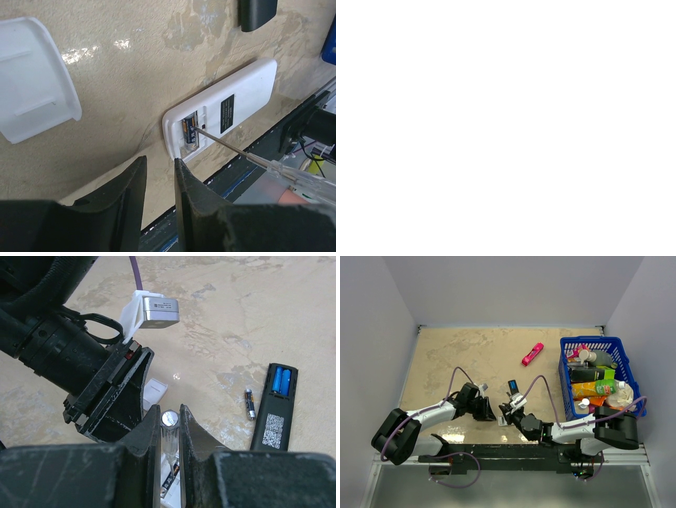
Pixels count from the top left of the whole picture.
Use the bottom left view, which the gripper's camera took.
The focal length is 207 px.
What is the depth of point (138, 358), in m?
0.196
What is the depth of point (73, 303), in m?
0.461
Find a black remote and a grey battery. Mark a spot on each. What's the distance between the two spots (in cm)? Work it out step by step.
Black remote: at (273, 424), depth ≈ 24.6 cm
Grey battery: at (250, 404), depth ≈ 27.1 cm
Difference across the image ≈ 2.9 cm
Depth difference = 27.1 − 24.6 = 2.5 cm
Straight-line distance = √(difference across the image² + depth difference²) = √(2.9² + 2.5²) = 3.8 cm
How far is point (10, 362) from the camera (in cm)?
38.1
